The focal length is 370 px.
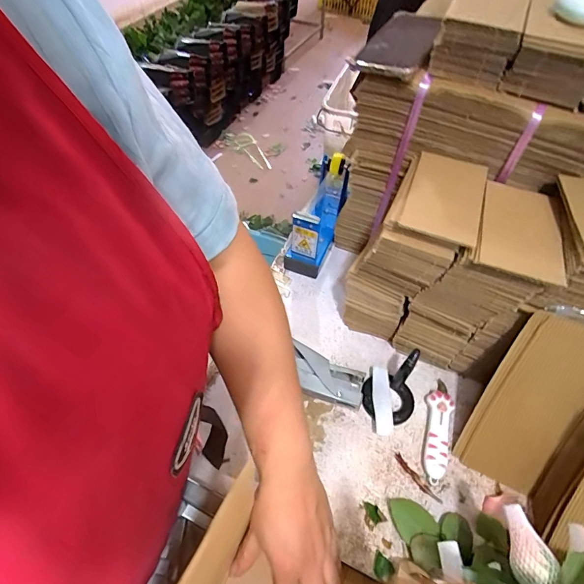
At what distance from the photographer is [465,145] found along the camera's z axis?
44.5 centimetres

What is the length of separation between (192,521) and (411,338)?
344 mm

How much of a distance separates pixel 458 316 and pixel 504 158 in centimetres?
19.5

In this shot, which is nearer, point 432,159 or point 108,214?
point 108,214

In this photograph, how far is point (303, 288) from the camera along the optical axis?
0.602m

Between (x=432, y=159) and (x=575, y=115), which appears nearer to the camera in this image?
(x=575, y=115)

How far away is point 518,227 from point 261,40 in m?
2.586

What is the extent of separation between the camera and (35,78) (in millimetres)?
151

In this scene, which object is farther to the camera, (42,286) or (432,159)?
(432,159)

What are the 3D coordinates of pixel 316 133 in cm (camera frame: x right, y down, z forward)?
(17.6, -114.3, 266.6)

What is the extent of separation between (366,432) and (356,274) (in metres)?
0.202

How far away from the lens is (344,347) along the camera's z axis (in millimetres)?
541

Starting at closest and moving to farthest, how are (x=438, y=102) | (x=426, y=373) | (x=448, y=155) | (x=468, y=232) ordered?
(x=468, y=232)
(x=438, y=102)
(x=448, y=155)
(x=426, y=373)

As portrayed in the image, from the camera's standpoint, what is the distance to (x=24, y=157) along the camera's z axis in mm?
145

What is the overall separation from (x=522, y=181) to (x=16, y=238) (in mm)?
506

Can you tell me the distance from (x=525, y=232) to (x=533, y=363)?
0.147 metres

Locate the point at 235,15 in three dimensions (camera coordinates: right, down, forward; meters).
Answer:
(-0.356, -1.746, 2.332)

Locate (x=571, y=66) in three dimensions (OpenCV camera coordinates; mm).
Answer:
(266, -215, 351)

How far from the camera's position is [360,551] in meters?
0.395

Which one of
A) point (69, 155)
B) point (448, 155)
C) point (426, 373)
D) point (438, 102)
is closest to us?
point (69, 155)

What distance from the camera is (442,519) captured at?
1.347 ft

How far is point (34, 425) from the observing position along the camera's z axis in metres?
0.126

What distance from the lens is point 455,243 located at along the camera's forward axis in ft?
1.234
